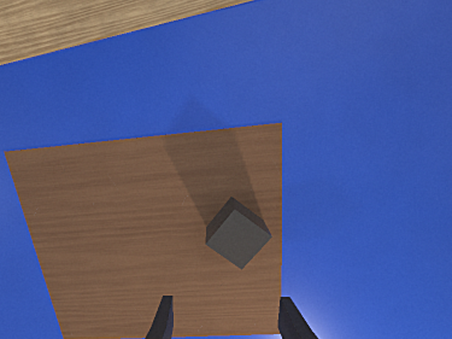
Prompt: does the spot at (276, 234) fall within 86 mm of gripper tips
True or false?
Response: False.

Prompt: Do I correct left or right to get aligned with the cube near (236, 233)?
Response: Right.

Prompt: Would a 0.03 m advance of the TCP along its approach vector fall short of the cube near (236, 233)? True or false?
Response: True.

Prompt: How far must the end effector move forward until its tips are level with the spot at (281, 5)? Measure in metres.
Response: 0.109 m.

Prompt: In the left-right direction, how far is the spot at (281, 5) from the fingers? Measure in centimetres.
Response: Right 4.8 cm.

